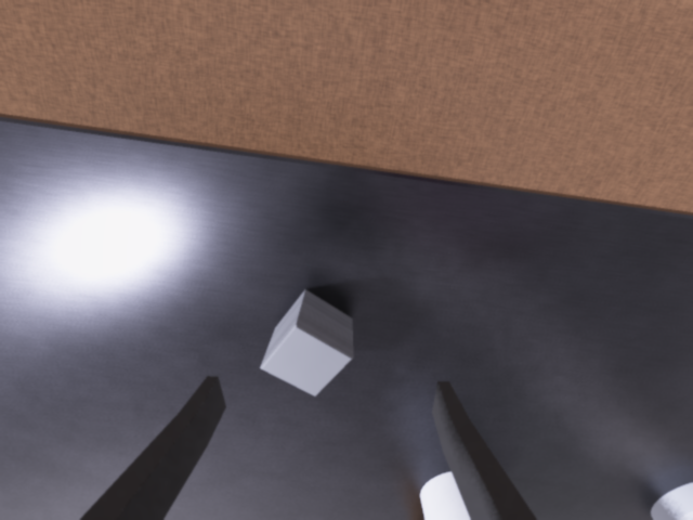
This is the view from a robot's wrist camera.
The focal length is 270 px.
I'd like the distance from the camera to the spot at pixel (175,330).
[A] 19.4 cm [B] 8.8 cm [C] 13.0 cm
[A] 19.4 cm
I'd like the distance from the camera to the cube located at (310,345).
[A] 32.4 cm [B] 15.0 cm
[B] 15.0 cm
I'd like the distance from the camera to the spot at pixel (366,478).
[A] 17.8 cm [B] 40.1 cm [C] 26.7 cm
[C] 26.7 cm
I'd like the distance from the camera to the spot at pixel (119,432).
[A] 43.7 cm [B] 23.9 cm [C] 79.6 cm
[B] 23.9 cm
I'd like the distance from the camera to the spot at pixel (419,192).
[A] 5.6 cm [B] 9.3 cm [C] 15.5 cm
[C] 15.5 cm
